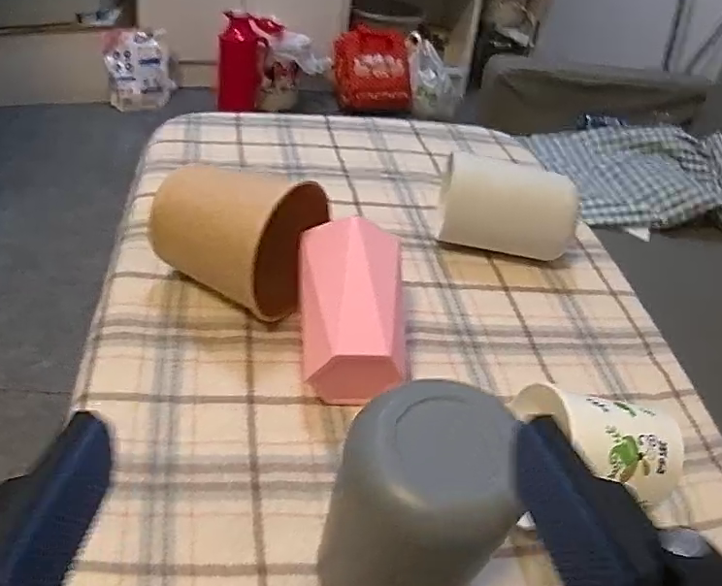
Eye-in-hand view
shallower of the plaid-covered table at pixel (217, 568) and the grey cup at pixel (421, 511)	The grey cup.
far object the point at (505, 110) vs the point at (123, 422)	The point at (505, 110).
depth reading for the point at (59, 335)	100.4 cm.
distance between the plaid-covered table at pixel (217, 568) and the grey cup at pixel (421, 511)	11.9 cm.
more distant: the point at (340, 54) or the point at (81, 146)	The point at (340, 54).
camera range to the point at (384, 89)	184.5 cm.
the point at (495, 421) range from camera	20.5 cm.
distance between the point at (123, 422) and the point at (340, 54)	178.8 cm.
